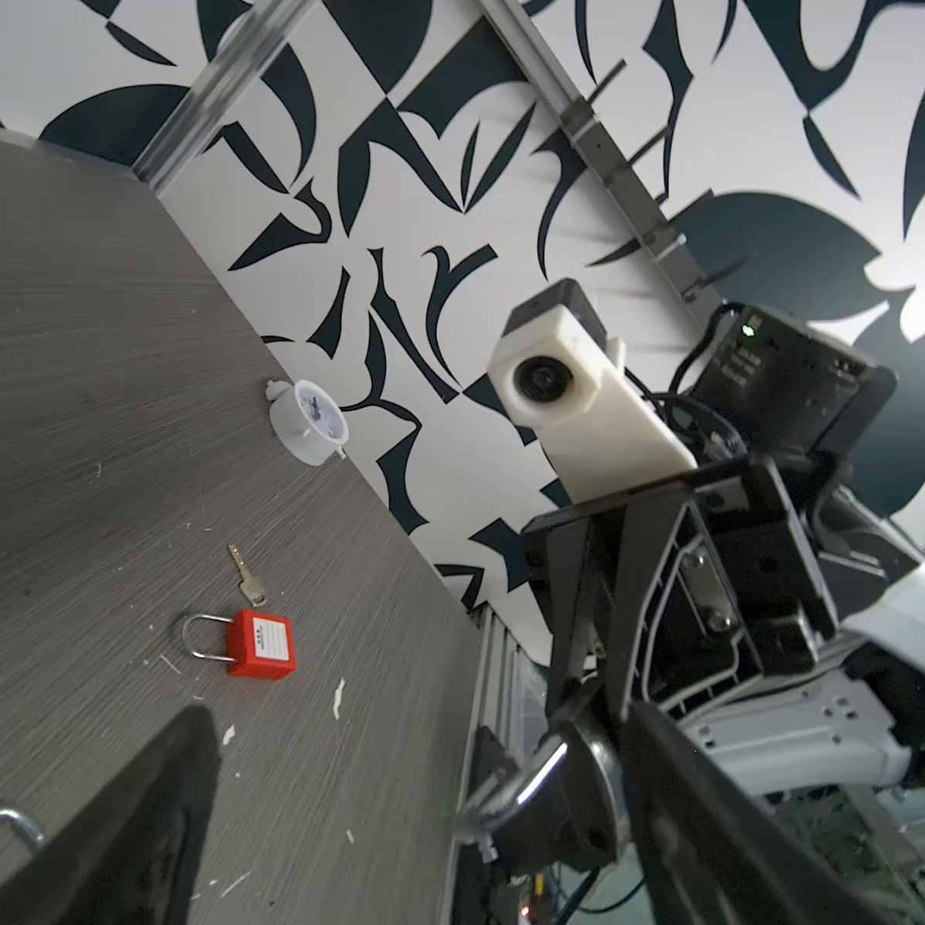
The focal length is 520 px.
| forward gap from the fingertips along the approach axis to the red padlock at <259, 634> (inches) | 8.4 |
| the red padlock at <259, 634> side relative to gripper (left/right) | left |
